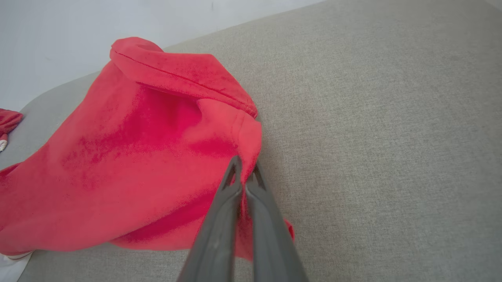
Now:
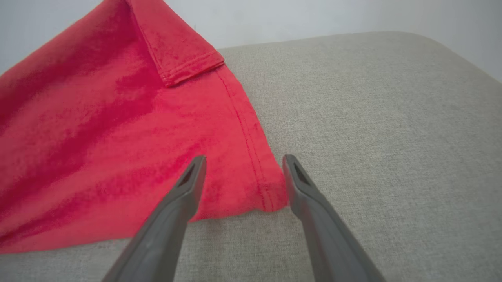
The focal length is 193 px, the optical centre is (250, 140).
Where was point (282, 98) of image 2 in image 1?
[290, 67]
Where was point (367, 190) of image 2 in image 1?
[354, 134]
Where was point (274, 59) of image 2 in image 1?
[284, 30]
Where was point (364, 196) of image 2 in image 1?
[351, 139]
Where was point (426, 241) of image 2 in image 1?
[397, 169]
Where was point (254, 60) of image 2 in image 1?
[267, 33]
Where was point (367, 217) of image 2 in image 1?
[351, 154]
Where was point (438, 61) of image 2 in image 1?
[451, 11]
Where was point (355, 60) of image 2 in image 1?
[362, 21]
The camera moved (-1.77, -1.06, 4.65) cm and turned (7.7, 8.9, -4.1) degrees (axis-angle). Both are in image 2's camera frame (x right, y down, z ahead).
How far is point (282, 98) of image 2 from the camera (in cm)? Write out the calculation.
Same point in image 1: (290, 67)
Lens distortion: small
Without the rotation = (290, 67) rotated by (-7.7, -8.9, 4.1) degrees = (262, 98)
Disparity in x = 262 - 282 = -20 px
Pixels from centre = 262 - 250 = 12 px
Depth = (focal length * move right - pixels from centre * move ahead) / disparity = (193 * (-1.77) - 12 * 4.65) / (-20) = (-341.61 - 55.8) / (-20) = -397.41 / (-20) = 19.9 cm
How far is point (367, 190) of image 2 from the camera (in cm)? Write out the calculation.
Same point in image 1: (354, 134)
Lens distortion: small
Without the rotation = (354, 134) rotated by (-7.7, -8.9, 4.1) degrees = (318, 166)
Disparity in x = 318 - 367 = -49 px
Pixels from centre = 318 - 250 = 68 px
Depth = (focal length * move right - pixels from centre * move ahead) / disparity = (193 * (-1.77) - 68 * 4.65) / (-49) = (-341.61 - 316.2) / (-49) = -657.81 / (-49) = 13.4 cm
